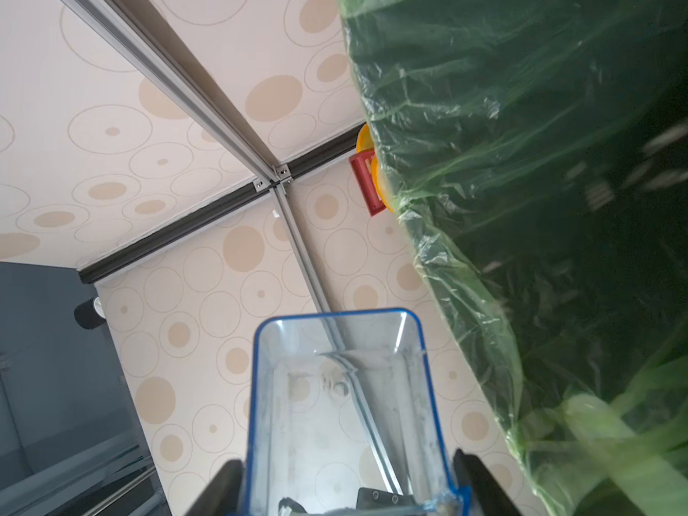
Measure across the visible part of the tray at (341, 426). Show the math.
Real span ~ 5.2 cm
Edges: (247, 448), (445, 448)
Span in the image = 445 - 247 = 198 px
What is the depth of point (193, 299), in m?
0.842
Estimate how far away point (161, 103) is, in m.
0.497
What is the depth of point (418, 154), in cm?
15.9
